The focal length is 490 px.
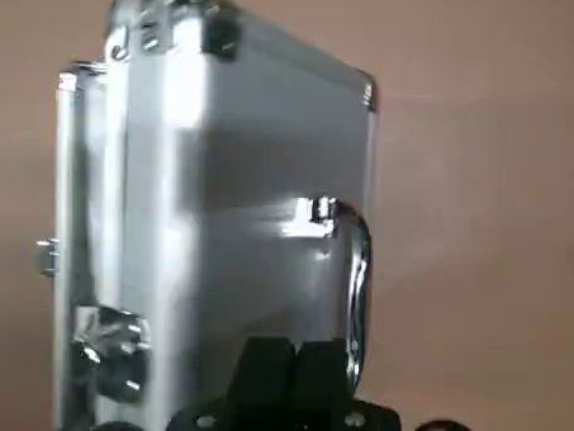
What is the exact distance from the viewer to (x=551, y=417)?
0.451m

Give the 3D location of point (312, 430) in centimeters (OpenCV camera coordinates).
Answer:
(0.6, 4.9, 11.1)

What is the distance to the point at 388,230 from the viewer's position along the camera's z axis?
43.5 centimetres

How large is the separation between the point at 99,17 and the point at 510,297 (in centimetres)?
43.7

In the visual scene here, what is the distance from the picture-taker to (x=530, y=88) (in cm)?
42.4

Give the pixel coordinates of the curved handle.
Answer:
(355, 283)

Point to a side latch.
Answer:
[109, 349]

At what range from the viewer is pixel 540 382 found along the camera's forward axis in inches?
17.63

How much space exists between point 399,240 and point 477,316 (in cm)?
10.3

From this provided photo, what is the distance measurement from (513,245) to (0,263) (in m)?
0.452

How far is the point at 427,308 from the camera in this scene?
441mm

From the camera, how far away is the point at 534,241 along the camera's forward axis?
1.430 feet

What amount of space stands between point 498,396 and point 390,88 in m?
0.305

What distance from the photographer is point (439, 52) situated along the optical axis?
0.422 meters

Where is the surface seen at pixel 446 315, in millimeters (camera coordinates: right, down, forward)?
(147, 92, 441)

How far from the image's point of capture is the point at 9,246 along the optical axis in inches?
17.09
